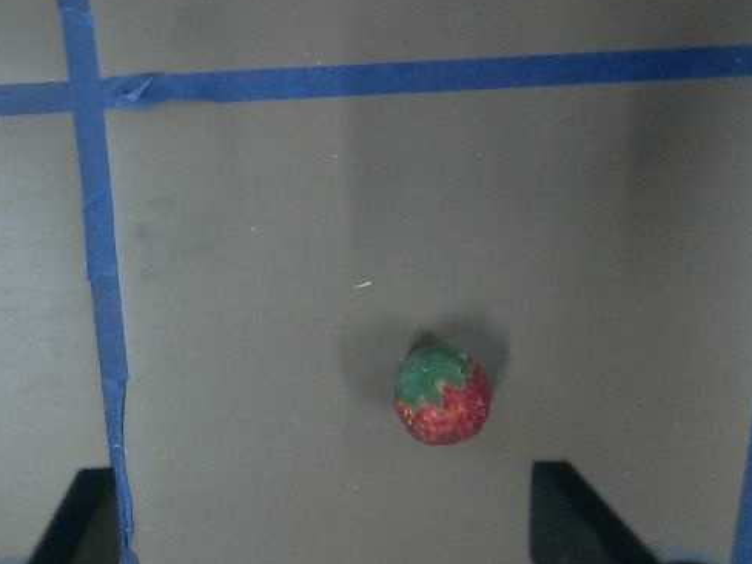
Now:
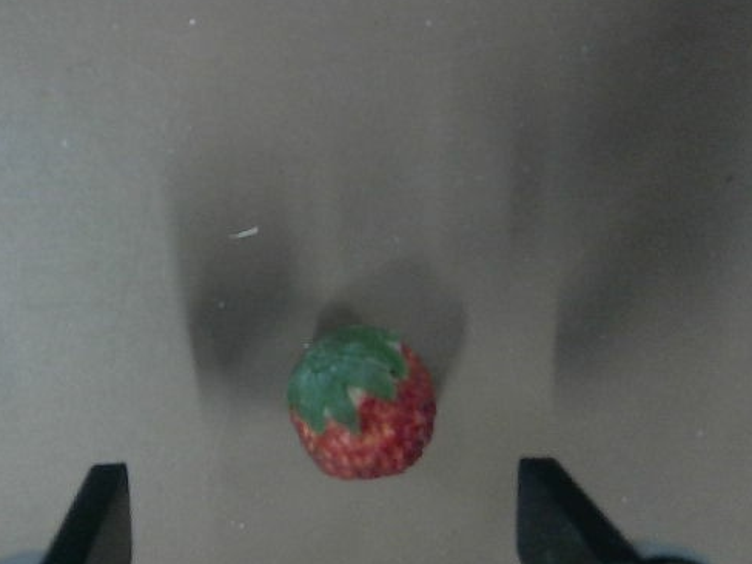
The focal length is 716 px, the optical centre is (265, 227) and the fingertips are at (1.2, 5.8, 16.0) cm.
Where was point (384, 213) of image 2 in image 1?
[453, 270]
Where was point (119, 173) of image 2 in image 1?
[285, 247]
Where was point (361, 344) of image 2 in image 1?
[441, 354]
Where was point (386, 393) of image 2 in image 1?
[459, 385]
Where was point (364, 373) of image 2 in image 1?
[444, 372]
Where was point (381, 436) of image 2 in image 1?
[456, 412]
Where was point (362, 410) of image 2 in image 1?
[444, 394]
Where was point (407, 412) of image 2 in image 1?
[473, 397]
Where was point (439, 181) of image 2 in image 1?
[489, 250]
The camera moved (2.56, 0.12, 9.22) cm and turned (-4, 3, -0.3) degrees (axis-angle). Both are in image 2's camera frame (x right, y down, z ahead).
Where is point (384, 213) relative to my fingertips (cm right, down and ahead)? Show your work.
Same point in image 1: (453, 270)
Lens distortion: small
Corrected for the turn = (453, 270) rotated by (4, -3, 0.3) degrees = (413, 221)
Parallax in x = 413 − 384 = 29 px
Pixels from centre = 413 − 265 = 148 px
Depth = (focal length × move right − pixels from centre × move ahead) ÷ parallax = (716 × 2.56 − 148 × 9.22) ÷ 29 = (1832.96 − 1364.56) ÷ 29 = 468.4 ÷ 29 = 16.2 cm
Right of the camera = (x − centre x) × depth ÷ focal length = (384 − 265) × 16.2 ÷ 716 = 2.7 cm
Down from the camera = (y − centre y) × depth ÷ focal length = (213 − 227) × 16.2 ÷ 716 = -0.3 cm
Offset = (right, down, depth) − fingertips = (2.7, -0.3, 16.2) − (1.2, 5.8, 16.0) = (1.5, -6.1, 0.2) cm
Between the fingers? no
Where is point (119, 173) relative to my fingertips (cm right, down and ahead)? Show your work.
Same point in image 1: (285, 247)
Lens distortion: small
Corrected for the turn = (285, 247) rotated by (4, -3, 0.3) degrees = (248, 197)
Parallax in x = 248 − 119 = 129 px
Pixels from centre = 248 − 265 = -17 px
Depth = (focal length × move right − pixels from centre × move ahead) ÷ parallax = (716 × 2.56 − (-17) × 9.22) ÷ 129 = (1832.96 − (-156.74)) ÷ 129 = 1989.7 ÷ 129 = 15.4 cm
Right of the camera = (x − centre x) × depth ÷ focal length = (119 − 265) × 15.4 ÷ 716 = -3.1 cm
Down from the camera = (y − centre y) × depth ÷ focal length = (173 − 227) × 15.4 ÷ 716 = -1.2 cm
Offset = (right, down, depth) − fingertips = (-3.1, -1.2, 15.4) − (1.2, 5.8, 16.0) = (-4.3, -7.0, -0.6) cm
Between the fingers? no
